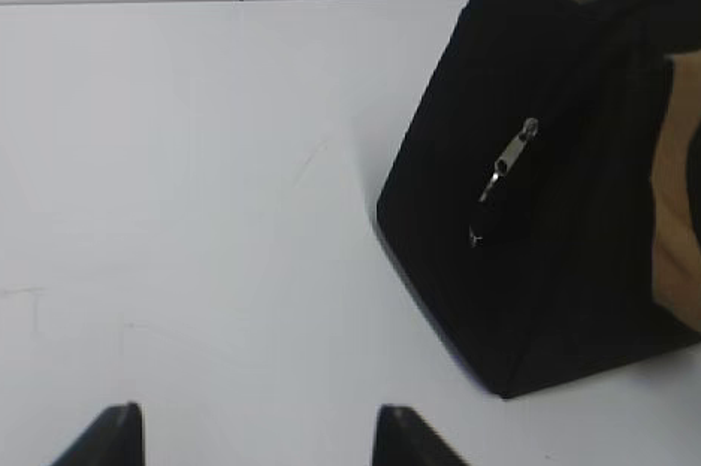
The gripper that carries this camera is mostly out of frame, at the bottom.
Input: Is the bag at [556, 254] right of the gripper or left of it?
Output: Right, I think.
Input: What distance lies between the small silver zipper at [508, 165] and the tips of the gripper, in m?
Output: The small silver zipper at [508, 165] is 0.268 metres away.
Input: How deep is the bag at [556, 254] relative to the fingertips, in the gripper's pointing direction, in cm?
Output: 22.1 centimetres from the fingertips.
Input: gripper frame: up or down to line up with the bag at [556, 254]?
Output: In the end effector's frame, pointing straight at the bag at [556, 254] requires the gripper to move down.
